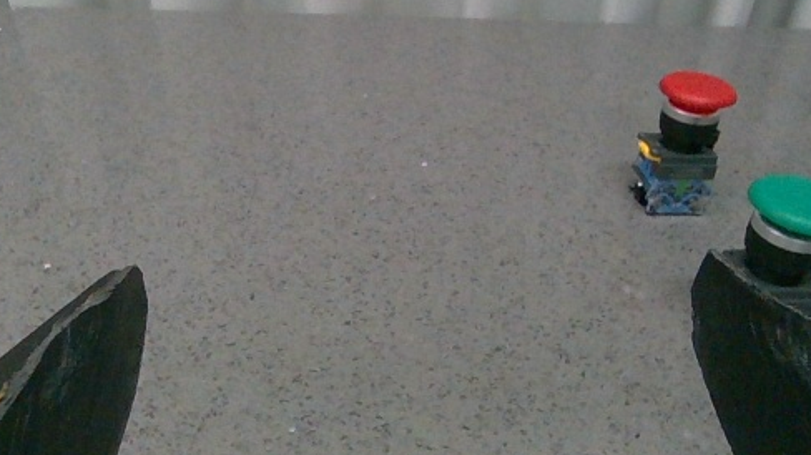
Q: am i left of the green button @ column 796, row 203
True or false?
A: true
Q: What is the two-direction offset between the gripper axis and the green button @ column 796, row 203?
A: Shift 0.170 metres right and 0.082 metres down.
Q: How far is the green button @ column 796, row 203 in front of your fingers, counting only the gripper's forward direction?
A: Something like 0.136 metres.
